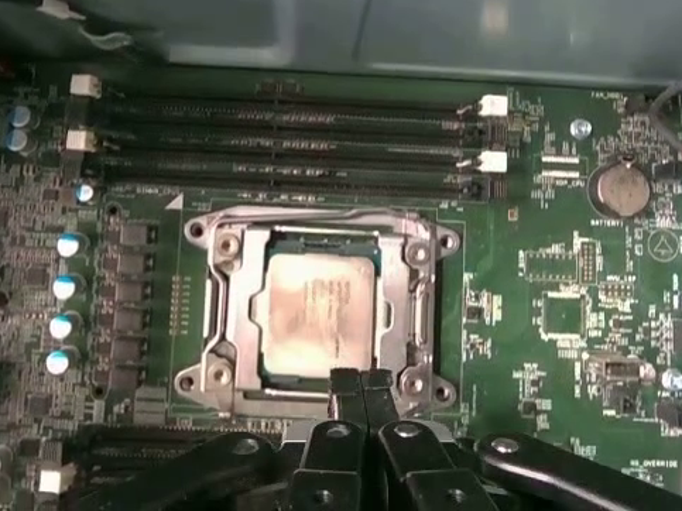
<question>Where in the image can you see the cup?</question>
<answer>I can't spot any cup.</answer>
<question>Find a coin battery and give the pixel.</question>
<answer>(620, 185)</answer>
